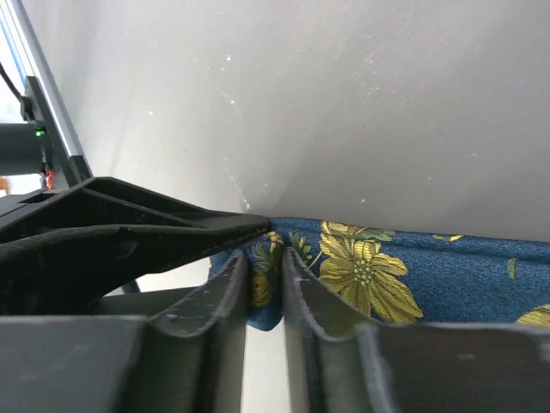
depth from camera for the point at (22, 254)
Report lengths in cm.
10 centimetres.

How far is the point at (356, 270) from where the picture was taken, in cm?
12 centimetres.

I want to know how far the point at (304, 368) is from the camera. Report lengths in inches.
2 inches.

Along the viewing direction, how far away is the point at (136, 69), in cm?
24 centimetres.

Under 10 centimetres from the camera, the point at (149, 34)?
No.

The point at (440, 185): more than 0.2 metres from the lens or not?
No.

